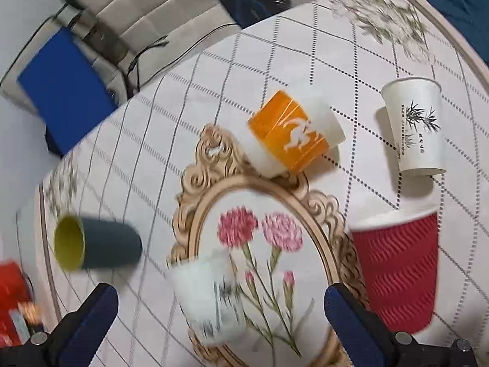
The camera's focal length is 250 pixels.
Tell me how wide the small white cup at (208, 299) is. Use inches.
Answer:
2.3 inches
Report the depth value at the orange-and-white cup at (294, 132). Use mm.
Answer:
206 millimetres
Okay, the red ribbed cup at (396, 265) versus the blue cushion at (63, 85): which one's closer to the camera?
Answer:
the red ribbed cup
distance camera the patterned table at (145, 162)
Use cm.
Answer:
35.3 centimetres
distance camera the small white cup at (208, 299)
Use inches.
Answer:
9.0 inches
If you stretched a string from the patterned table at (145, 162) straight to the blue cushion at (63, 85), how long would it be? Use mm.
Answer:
698 millimetres
